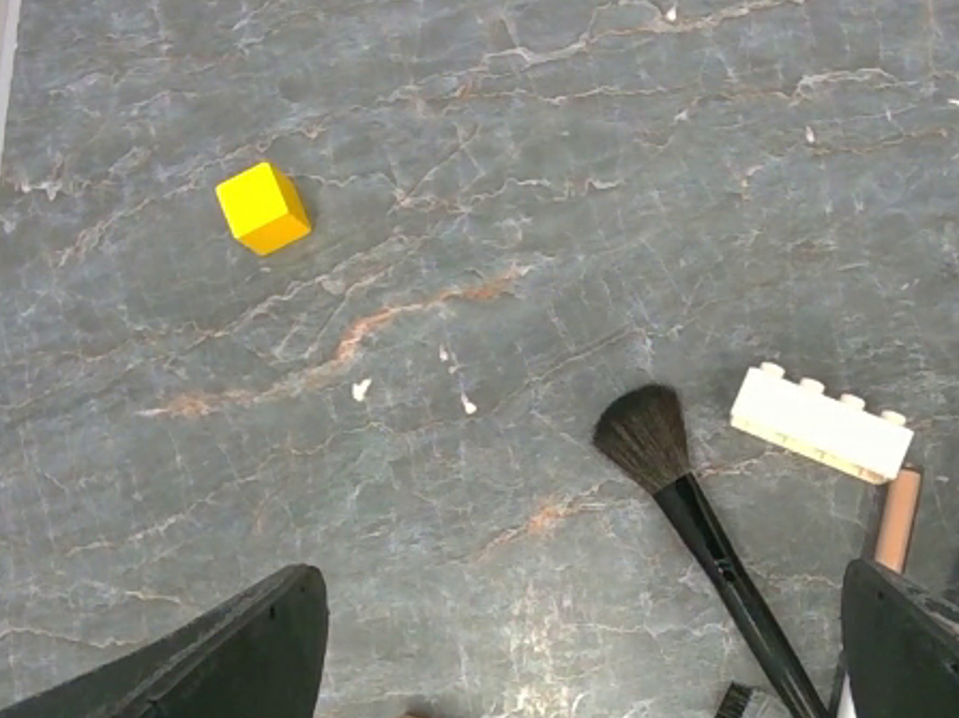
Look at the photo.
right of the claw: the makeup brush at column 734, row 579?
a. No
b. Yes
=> b
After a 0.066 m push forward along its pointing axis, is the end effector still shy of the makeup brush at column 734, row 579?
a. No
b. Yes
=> b
